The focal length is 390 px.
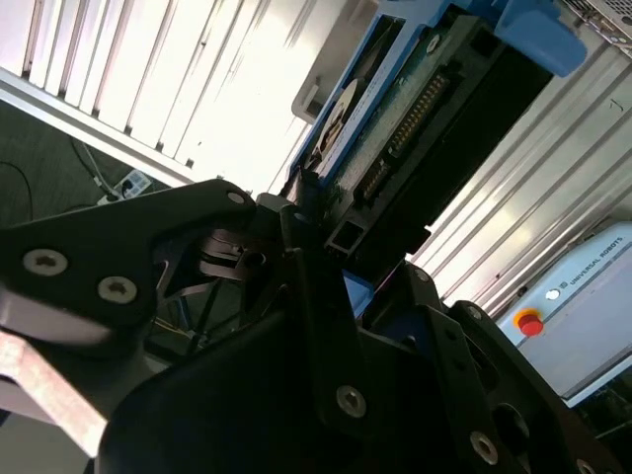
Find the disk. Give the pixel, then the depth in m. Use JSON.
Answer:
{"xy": [395, 129], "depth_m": 0.104}

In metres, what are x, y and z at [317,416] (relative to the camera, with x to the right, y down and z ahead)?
(0.001, 0.028, 0.061)

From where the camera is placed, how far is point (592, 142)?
1.481 ft

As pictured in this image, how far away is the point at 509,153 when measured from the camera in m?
0.462

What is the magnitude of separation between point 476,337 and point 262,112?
0.392 meters

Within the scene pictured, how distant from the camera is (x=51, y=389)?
6.3 centimetres

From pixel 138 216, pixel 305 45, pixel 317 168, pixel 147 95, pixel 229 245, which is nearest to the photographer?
pixel 138 216

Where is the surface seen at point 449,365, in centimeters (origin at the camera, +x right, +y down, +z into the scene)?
(2.9, 2.8, 8.4)

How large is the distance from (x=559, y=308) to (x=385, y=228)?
1.751 ft

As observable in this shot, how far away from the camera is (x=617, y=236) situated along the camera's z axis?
0.470 metres

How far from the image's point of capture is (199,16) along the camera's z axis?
1.317 ft

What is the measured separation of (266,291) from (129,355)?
4.1 centimetres

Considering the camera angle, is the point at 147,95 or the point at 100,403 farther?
the point at 147,95

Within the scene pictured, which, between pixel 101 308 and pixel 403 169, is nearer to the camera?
pixel 101 308

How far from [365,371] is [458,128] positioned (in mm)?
63

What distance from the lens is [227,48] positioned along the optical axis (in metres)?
0.416

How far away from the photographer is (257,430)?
6.1 cm

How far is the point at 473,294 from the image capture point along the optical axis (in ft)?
1.876
